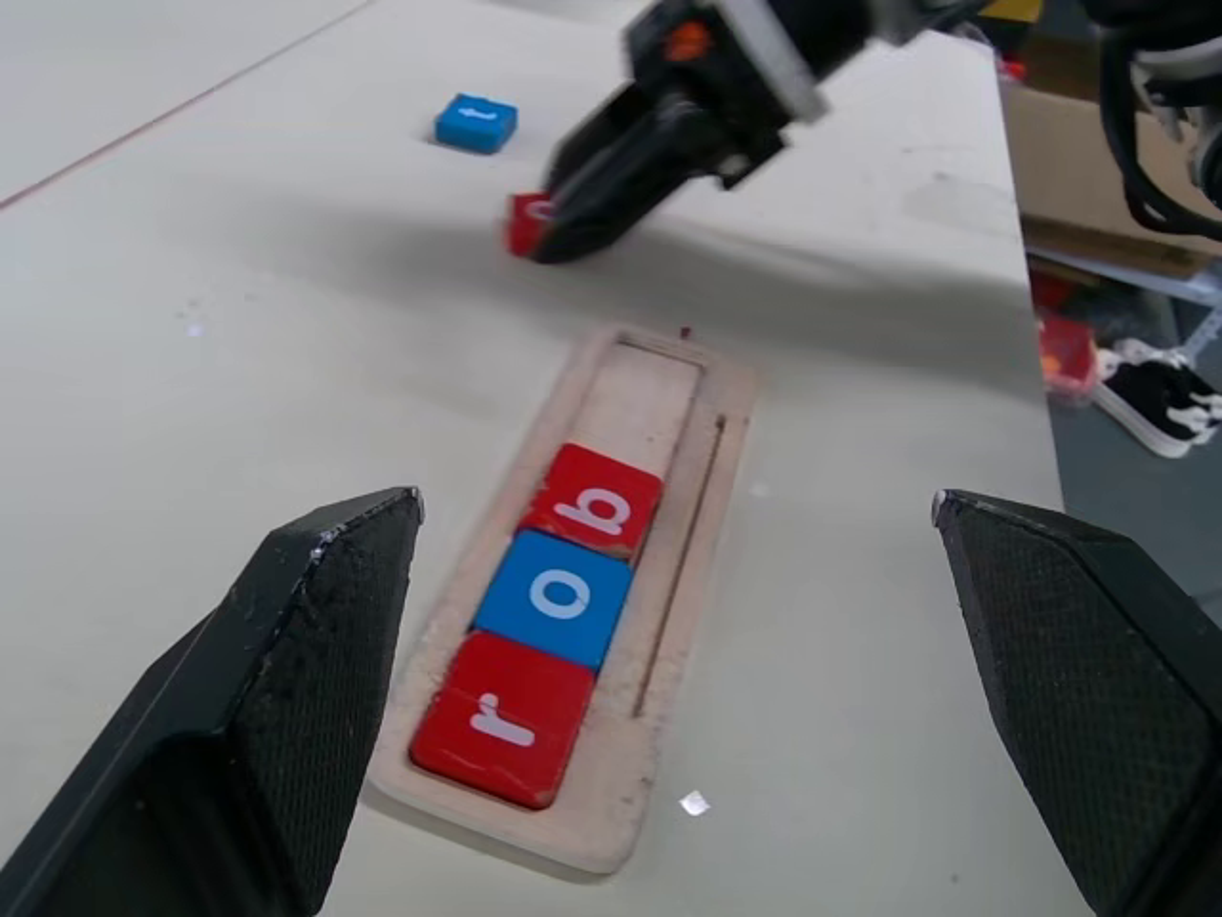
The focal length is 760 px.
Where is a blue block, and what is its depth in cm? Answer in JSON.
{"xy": [476, 125], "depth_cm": 33.2}
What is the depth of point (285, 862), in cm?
6.4
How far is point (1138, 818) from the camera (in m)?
0.065
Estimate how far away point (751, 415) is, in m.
0.247
